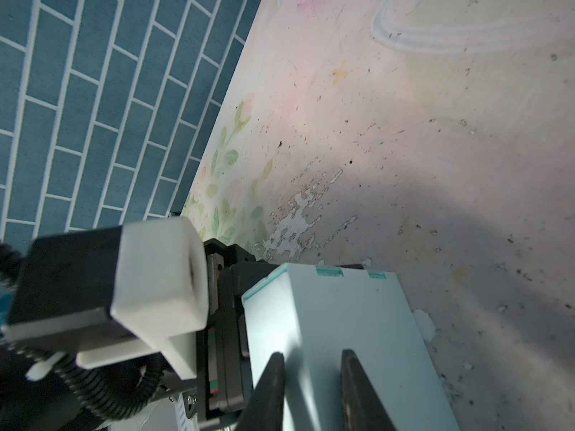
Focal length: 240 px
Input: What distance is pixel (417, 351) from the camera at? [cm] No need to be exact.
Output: Roughly 13 cm from the viewpoint.
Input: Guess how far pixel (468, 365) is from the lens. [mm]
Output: That's 125 mm.
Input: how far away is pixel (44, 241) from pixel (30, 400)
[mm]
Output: Straight line: 85 mm.
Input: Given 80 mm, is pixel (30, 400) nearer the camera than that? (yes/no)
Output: No
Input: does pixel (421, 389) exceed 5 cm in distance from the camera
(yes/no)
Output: Yes
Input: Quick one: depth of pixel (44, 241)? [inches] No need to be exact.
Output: 3 in.
